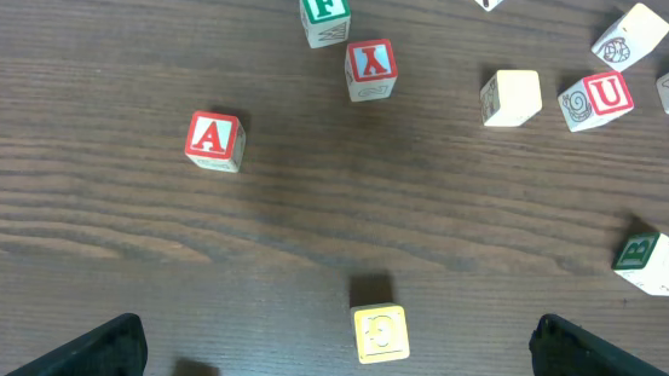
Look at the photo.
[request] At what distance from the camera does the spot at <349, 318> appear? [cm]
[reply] 26
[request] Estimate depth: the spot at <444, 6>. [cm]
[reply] 32
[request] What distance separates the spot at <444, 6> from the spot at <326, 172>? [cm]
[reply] 17
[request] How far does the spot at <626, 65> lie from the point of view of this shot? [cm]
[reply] 30
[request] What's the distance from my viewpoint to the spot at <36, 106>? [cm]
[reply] 28
